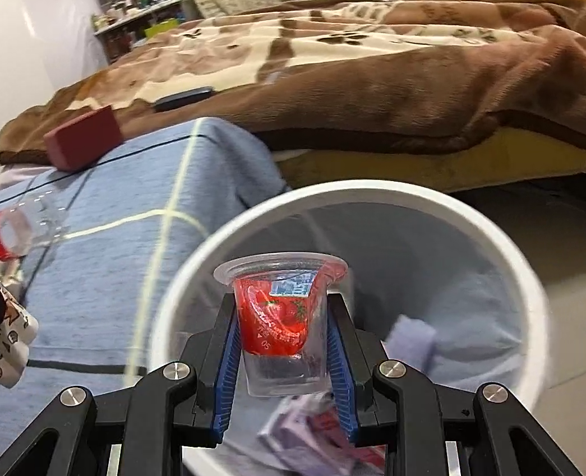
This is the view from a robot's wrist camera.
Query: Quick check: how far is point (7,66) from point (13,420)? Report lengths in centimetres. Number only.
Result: 186
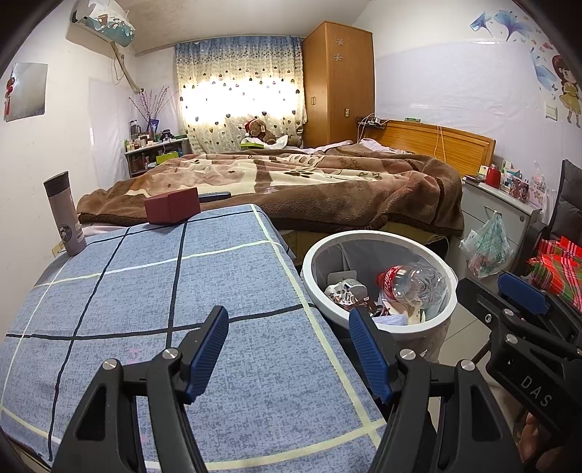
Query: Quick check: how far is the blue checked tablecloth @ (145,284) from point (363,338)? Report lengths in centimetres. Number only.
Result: 31
